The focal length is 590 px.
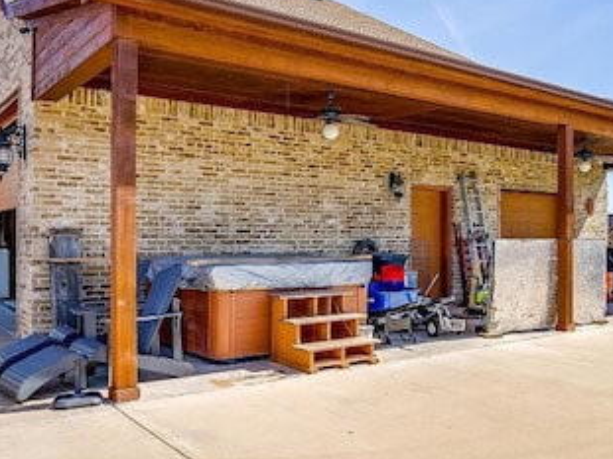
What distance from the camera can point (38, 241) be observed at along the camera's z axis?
696 cm

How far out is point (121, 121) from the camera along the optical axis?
4722mm

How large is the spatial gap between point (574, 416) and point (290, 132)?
6.11 metres

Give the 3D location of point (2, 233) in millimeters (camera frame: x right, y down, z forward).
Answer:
(-5133, 72, 10775)

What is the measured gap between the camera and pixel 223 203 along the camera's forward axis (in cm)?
835

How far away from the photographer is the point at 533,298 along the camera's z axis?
776cm

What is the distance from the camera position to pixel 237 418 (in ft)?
13.8

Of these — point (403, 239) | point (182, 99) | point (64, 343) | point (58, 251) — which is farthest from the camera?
point (403, 239)

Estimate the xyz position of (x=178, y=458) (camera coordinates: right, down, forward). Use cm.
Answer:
(-71, 130, 345)

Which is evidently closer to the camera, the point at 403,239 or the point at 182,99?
the point at 182,99

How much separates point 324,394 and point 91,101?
4.70m

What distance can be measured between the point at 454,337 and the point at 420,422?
11.7 ft

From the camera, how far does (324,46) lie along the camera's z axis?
5.54m

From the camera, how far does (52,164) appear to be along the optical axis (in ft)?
23.4

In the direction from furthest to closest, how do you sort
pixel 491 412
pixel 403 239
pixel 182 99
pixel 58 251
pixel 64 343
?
pixel 403 239 > pixel 182 99 > pixel 58 251 > pixel 64 343 > pixel 491 412

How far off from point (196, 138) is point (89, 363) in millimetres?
3662

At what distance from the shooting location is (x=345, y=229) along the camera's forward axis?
31.5ft

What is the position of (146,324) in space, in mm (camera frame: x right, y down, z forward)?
(-1516, 916, 5914)

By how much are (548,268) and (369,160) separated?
3507 mm

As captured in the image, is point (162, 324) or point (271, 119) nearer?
point (162, 324)

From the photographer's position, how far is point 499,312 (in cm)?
746

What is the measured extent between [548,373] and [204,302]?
3.44m

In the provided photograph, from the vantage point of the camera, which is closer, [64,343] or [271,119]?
[64,343]
